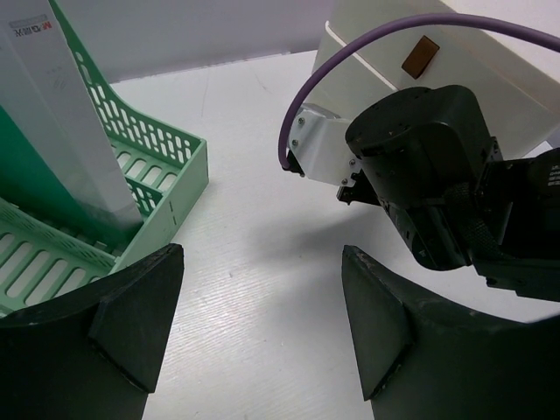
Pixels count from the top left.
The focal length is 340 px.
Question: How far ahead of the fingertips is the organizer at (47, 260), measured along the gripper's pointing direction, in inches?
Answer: 4.7 in

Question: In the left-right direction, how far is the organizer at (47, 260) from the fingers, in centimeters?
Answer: Left 25.0 cm

